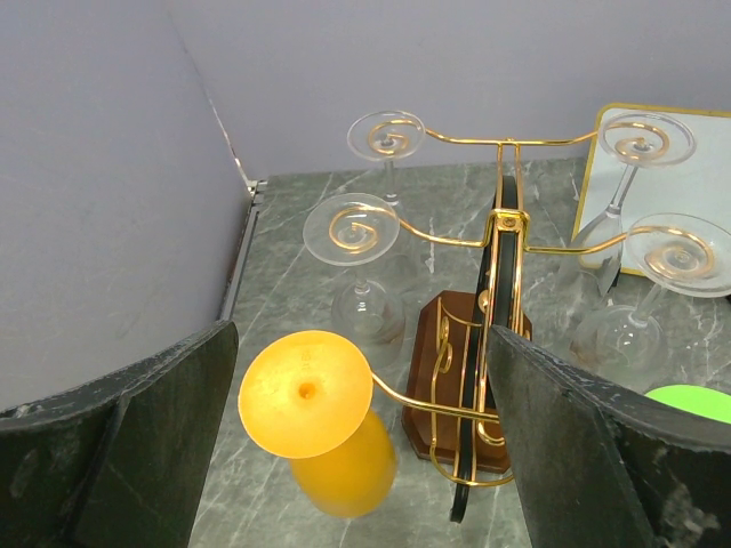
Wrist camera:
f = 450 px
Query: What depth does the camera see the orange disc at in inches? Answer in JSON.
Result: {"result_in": 10.0}
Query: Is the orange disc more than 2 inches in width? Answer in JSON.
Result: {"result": true}
